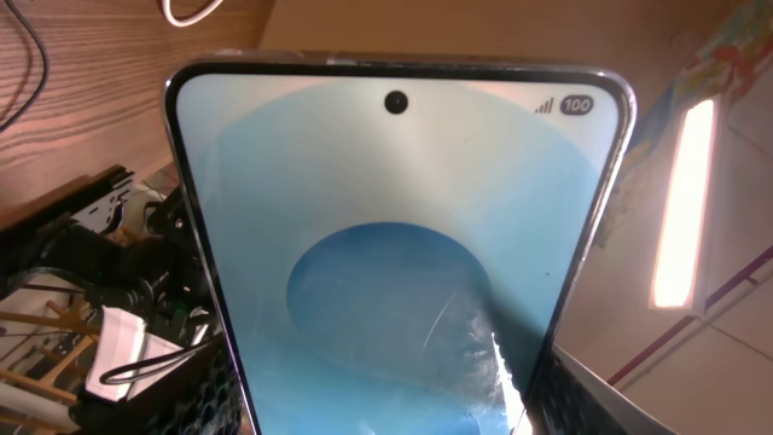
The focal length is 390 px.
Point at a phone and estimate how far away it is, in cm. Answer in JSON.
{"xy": [395, 180], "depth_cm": 6.9}
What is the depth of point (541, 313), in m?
0.081
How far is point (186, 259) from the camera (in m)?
0.426
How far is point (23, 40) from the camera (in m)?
0.319
